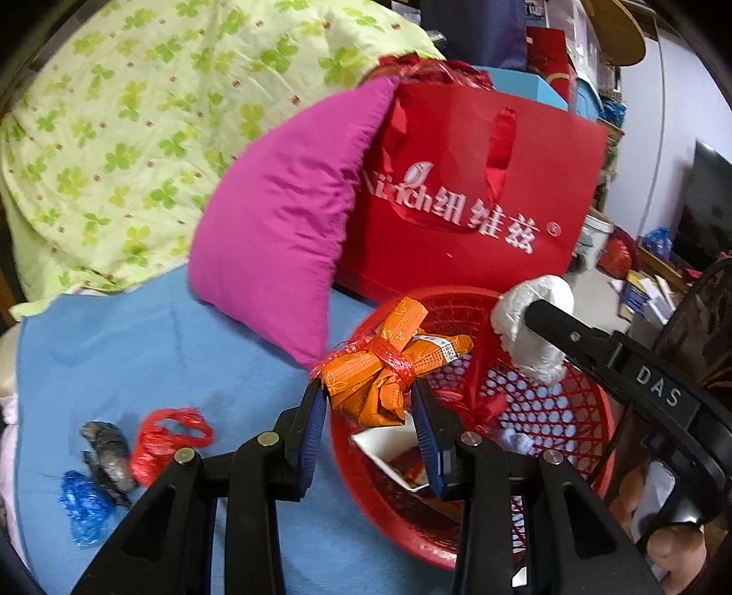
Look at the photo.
> What's the camera depth reading for the red paper bag seen at <480, 192>? I need it in millimetres. No need to be exact. Just the number.
266
> Depth check: is the white carton seen at <393, 446> in front of the blue sheet seen at <159, 348> from the camera's point of view?
Yes
> the depth at the red plastic scrap seen at <166, 440>? I need it in millimetres. No need to be exact. Just the number.
212
> Give me the range from the camera to the magenta cushion seen at <283, 220>. I need it in millimetres. No need to be exact. Just the number.
300
> How far back from the lens is the surface at <481, 252>? I need it in millimetres. No need to be exact. Just the number.
298
> Distance between the blue sheet seen at <159, 348> and the red paper bag seen at <480, 192> please
I need it in millimetres. No need to be exact. Just the number.
507
> From the magenta cushion seen at <283, 220>, how far is the surface at <348, 443>? I need it in millimetres. No need to be exact. Just the number.
250
> What is the depth value of the surface at <201, 444>? I need it in millimetres. No need to be exact. Just the number.
248
